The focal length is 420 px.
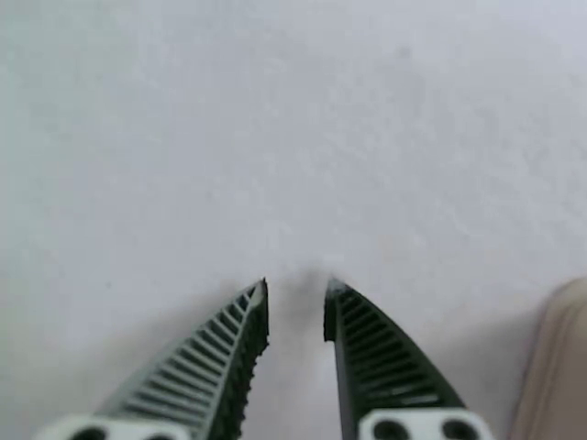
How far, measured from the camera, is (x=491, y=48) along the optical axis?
0.123m

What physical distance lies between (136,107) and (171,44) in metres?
0.022

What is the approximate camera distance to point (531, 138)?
12.5cm

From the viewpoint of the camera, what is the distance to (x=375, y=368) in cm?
9.4

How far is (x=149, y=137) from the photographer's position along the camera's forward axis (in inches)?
5.08

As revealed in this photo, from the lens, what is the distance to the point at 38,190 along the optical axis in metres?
0.132

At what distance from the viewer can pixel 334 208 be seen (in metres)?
0.129

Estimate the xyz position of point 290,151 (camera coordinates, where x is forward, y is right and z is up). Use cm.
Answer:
(12.9, 0.2, 2.0)

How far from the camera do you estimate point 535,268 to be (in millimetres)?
129

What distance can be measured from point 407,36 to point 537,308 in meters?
0.093

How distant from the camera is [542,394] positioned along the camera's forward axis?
0.127 meters

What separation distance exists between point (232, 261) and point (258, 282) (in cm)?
1.3

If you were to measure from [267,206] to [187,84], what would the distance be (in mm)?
44

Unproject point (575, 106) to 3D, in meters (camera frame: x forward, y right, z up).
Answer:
(0.124, 0.087, 0.032)

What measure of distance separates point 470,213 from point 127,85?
112mm

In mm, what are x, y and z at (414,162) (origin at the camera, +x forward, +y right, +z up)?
(127, 40, 16)

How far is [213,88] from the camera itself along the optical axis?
0.416ft

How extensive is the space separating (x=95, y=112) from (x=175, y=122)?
0.081ft
